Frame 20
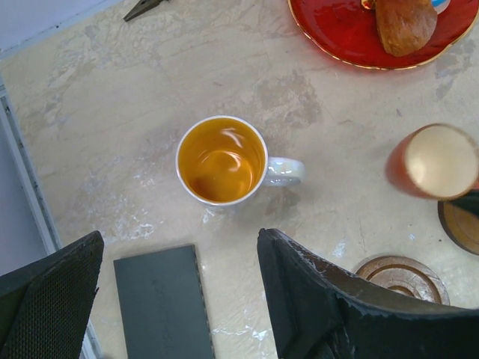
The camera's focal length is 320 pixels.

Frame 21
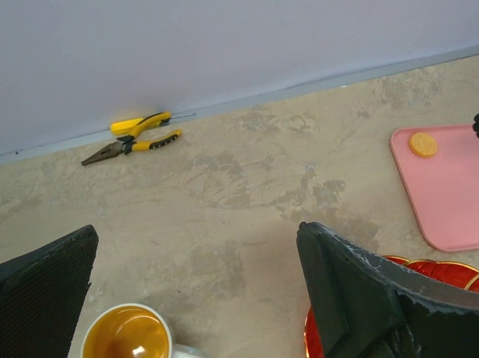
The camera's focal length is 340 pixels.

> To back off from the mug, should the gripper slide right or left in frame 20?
Left.
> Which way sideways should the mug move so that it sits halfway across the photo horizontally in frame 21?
Right.
